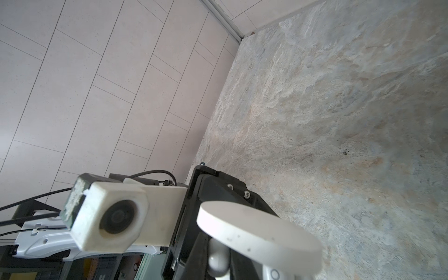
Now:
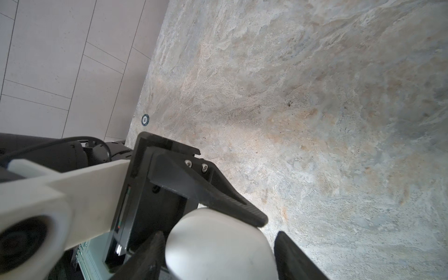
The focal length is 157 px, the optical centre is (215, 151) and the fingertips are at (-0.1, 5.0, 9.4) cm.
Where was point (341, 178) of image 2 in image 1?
[437, 244]
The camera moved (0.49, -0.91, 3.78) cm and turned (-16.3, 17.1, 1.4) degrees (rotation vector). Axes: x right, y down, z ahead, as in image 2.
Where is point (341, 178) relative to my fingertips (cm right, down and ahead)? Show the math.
Match in image 1: (437, 244)
Lens distortion: small, but non-square pixels can throw off triangulation
Estimated depth ≈ 26.0 cm
Right of the camera ≈ 20.9 cm
Down from the camera ≈ 4.2 cm
From the fingertips = (right, down, depth) - fingertips = (20.9, 4.2, 26.0) - (-0.1, 5.0, 9.4) = (21.0, -0.8, 16.6) cm
Would the fingertips close on that exact spot? no
